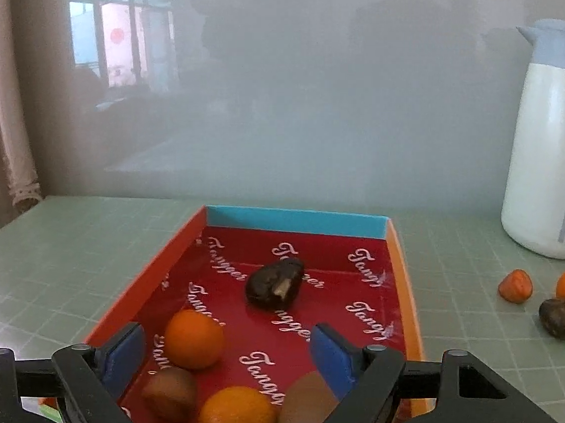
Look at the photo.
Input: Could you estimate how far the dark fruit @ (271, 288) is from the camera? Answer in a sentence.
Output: It's about 0.270 metres away.
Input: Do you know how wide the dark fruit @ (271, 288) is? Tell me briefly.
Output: Somewhere near 0.040 metres.
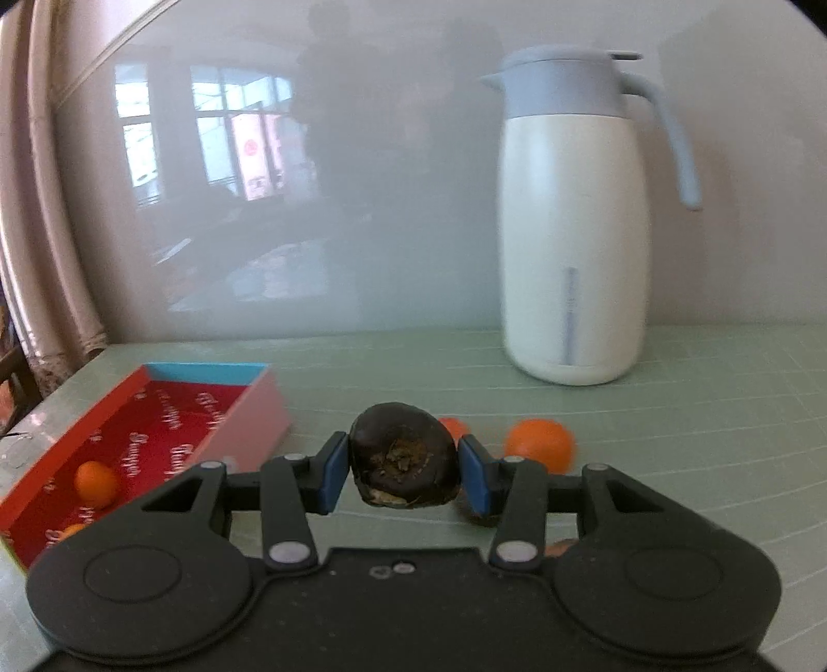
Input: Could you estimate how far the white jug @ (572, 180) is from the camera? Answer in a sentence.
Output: It's about 0.224 metres away.
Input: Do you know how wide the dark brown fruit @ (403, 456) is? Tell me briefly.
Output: Somewhere near 0.033 metres.
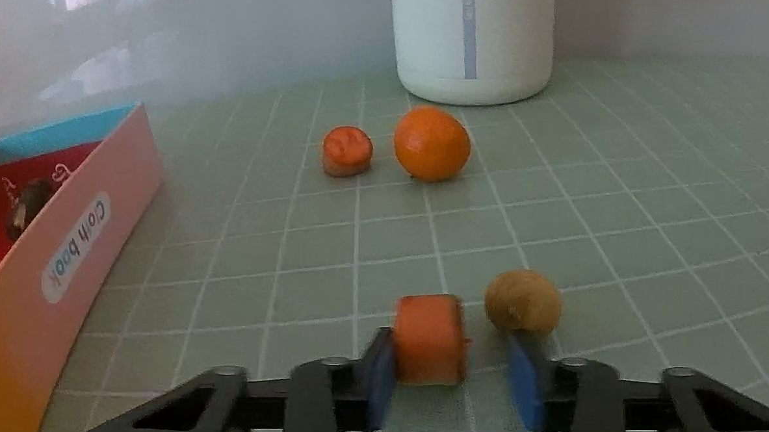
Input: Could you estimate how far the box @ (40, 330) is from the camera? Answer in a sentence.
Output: It's about 0.145 metres away.
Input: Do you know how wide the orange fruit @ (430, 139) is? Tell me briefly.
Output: Somewhere near 0.041 metres.
